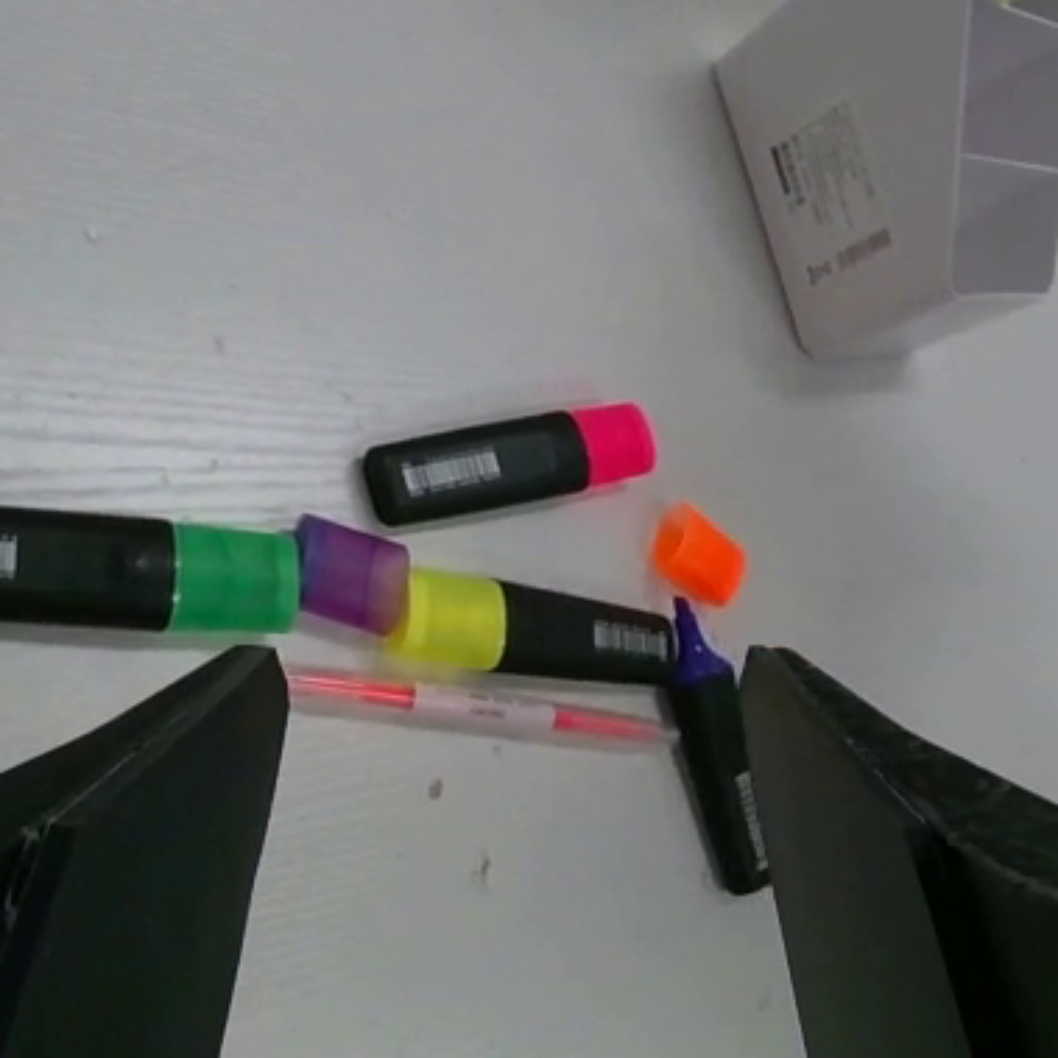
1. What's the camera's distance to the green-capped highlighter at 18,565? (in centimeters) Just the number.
23.7
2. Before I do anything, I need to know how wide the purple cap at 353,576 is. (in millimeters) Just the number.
29
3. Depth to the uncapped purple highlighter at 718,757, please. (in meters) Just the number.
0.355
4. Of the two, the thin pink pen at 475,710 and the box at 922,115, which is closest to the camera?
thin pink pen
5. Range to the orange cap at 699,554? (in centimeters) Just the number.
37.7
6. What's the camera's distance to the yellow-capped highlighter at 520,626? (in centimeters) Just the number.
31.5
